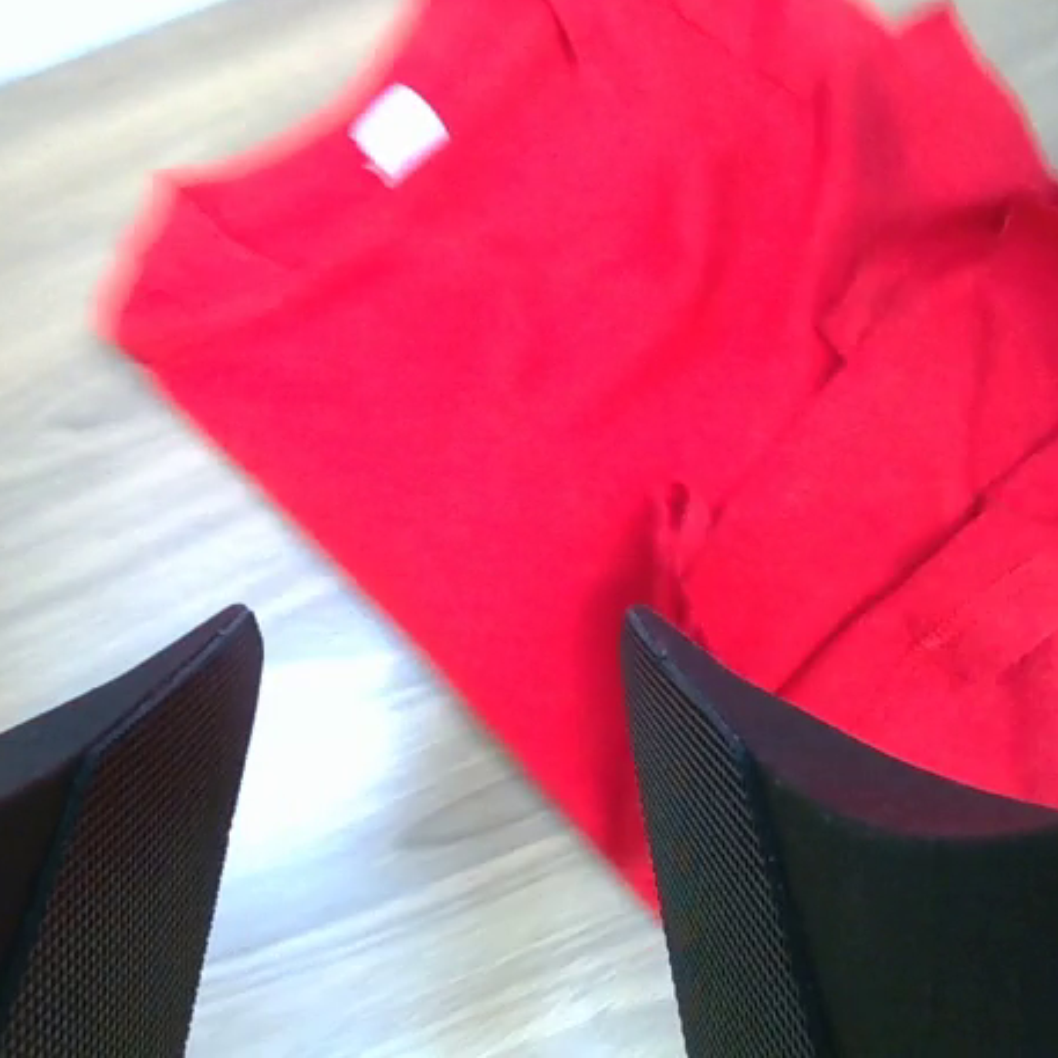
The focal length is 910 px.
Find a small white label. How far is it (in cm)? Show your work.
Pixel: (399, 130)
Opposite edges: (371, 161), (427, 105)
Size in pixels = √((427 - 371)² + (161 - 105)²) = 79 px
True size ≈ 2.8 cm
Depth = focal length · true size / size in pixels = 910 · 2.8 / 79 = 32.3 cm
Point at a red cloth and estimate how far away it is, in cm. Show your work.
Pixel: (737, 329)
Opposite edges: (458, 690), (1034, 147)
Size in pixels = √((1034 - 458)² + (690 - 147)²) = 792 px
True size ≈ 26.5 cm
Depth = focal length · true size / size in pixels = 910 · 26.5 / 792 = 30.4 cm
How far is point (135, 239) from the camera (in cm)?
31.5
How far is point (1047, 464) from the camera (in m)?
0.273
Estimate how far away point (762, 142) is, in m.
0.308
